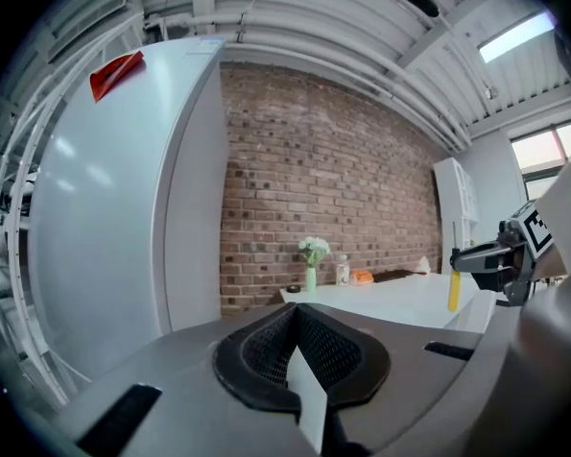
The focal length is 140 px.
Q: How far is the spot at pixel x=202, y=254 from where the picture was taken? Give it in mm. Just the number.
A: 415
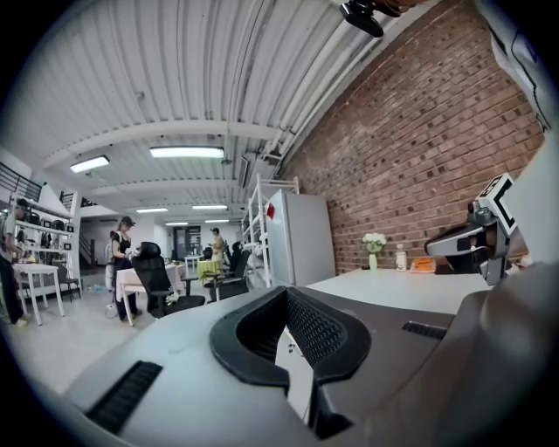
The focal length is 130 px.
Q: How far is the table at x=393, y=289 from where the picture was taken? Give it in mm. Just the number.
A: 502
